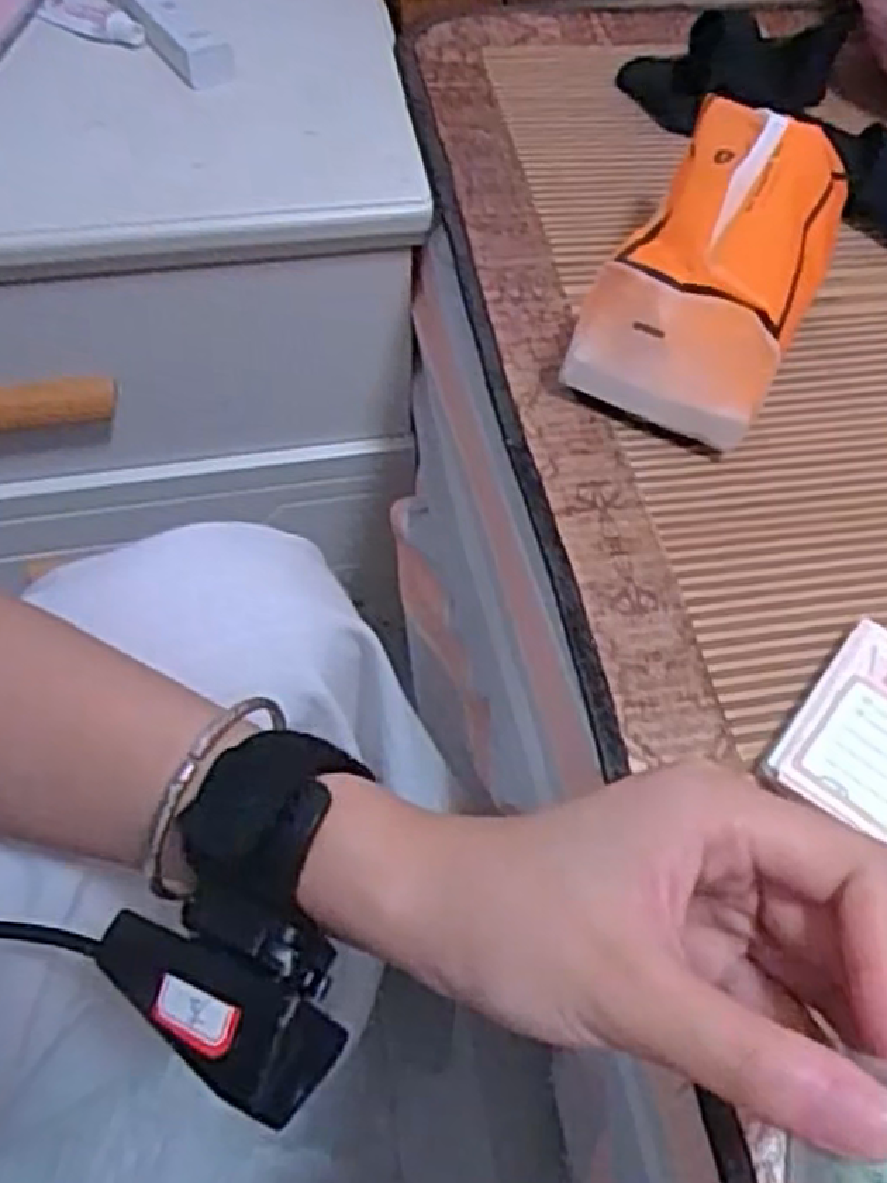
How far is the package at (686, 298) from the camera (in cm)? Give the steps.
Edge pixels: (788, 115), (639, 422)
True span ≈ 16.0 cm
Span in the image = √((788 − 639)² + (422 − 115)²) = 341 px
Focal length ≈ 1080 px
Distance = focal length × true span / span in the image = 1080 × 16.0 / 341 = 50.7 cm
